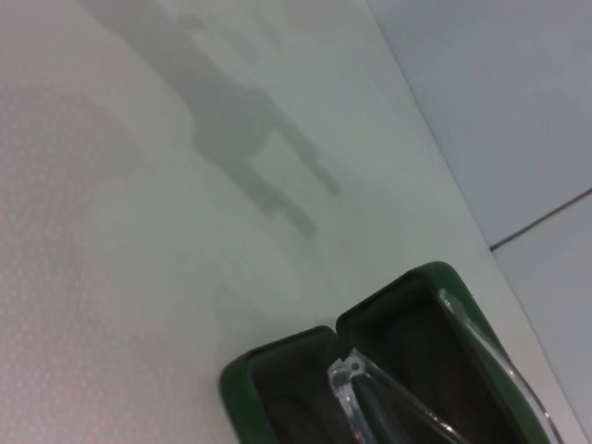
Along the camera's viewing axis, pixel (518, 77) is 53.0 centimetres out.
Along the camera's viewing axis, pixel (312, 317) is 29.3 centimetres out.
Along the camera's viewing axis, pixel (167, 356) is 21.7 centimetres out.
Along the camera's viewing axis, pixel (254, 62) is 40.9 centimetres out.
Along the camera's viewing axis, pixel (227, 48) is 39.2 centimetres out.
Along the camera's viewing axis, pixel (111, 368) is 19.8 centimetres out.
